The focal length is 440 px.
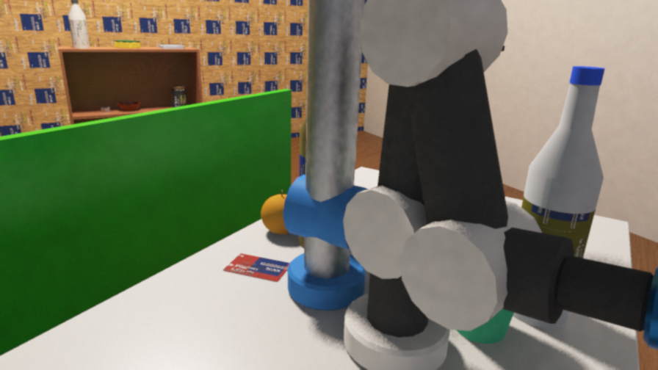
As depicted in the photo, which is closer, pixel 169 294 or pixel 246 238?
pixel 169 294

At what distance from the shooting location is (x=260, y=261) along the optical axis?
65.8cm

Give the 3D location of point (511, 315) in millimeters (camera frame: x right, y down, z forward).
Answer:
(203, 145, 495)

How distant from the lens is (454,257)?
0.341 m

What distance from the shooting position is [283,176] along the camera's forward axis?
1229 mm

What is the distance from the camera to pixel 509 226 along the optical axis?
14.23 inches

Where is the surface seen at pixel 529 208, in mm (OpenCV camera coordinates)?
(231, 27, 511)

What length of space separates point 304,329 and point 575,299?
0.982 feet

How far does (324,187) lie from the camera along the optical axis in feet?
1.694

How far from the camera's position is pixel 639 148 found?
2.449 m

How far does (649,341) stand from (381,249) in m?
0.208

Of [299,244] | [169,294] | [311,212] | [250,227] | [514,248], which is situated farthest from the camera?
[250,227]

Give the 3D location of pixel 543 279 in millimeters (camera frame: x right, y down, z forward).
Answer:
(152, 67, 316)

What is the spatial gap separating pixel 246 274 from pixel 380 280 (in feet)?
0.810

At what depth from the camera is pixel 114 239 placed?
81.0cm

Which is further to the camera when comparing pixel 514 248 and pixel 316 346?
pixel 316 346

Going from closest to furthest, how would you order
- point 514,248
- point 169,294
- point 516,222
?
point 514,248 < point 516,222 < point 169,294

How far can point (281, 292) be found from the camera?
0.586m

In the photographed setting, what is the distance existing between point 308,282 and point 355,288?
61 mm

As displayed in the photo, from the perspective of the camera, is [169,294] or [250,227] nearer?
[169,294]

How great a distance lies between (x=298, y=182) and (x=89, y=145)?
406 millimetres

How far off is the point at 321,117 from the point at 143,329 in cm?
31.6

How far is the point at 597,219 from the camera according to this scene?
85.1cm
